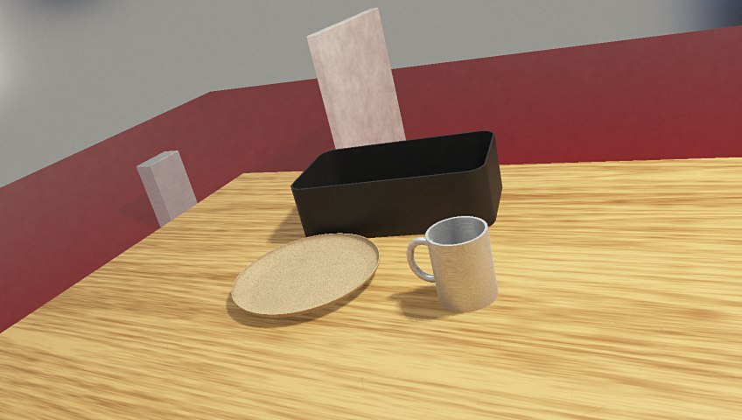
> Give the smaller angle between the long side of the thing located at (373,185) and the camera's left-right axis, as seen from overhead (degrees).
16
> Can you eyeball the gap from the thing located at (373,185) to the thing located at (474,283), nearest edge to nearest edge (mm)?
139
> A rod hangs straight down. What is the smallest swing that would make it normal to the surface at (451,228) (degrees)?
90
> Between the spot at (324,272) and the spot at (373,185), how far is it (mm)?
154
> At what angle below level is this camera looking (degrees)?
23
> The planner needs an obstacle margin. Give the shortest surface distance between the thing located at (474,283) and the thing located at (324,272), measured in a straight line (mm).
69
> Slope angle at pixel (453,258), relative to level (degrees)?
90
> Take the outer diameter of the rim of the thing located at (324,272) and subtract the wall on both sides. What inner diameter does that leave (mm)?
221
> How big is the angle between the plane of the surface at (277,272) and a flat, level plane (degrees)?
0
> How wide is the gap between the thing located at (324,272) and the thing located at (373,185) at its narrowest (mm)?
11
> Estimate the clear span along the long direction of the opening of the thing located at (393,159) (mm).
318
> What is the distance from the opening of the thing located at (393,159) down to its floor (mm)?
94
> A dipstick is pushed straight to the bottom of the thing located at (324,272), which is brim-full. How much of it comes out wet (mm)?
14
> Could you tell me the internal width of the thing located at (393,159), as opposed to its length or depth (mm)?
177
